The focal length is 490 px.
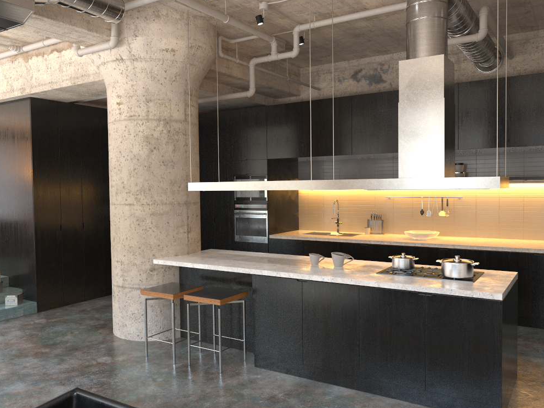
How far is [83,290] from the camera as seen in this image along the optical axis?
7.46 m

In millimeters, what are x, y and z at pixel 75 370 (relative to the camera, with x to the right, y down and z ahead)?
(-1879, 1596, 4635)

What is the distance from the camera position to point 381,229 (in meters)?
7.72

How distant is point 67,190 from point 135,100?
8.34 feet

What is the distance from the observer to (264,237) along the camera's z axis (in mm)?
7860

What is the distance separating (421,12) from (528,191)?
380cm

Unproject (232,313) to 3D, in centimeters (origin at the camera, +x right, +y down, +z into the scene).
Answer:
(-43, 118, 522)

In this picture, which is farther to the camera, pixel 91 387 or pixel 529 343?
pixel 529 343

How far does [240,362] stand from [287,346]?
0.64 metres

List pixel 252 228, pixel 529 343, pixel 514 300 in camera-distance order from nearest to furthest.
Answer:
pixel 514 300 → pixel 529 343 → pixel 252 228

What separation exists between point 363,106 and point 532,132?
216cm

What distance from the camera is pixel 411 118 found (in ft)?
13.3

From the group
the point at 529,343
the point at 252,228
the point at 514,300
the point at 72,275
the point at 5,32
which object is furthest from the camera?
the point at 252,228

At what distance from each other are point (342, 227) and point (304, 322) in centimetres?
402

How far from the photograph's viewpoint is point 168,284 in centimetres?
520

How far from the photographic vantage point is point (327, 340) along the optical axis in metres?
4.24

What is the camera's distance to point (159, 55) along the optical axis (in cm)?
530

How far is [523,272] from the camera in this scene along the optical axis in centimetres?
587

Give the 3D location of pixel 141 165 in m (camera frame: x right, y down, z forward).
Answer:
(-1.46, -0.43, 5.44)

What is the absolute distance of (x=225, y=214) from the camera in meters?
8.27

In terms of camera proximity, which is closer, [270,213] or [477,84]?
[477,84]

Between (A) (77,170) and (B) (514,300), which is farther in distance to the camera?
(A) (77,170)

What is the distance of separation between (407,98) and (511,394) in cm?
259
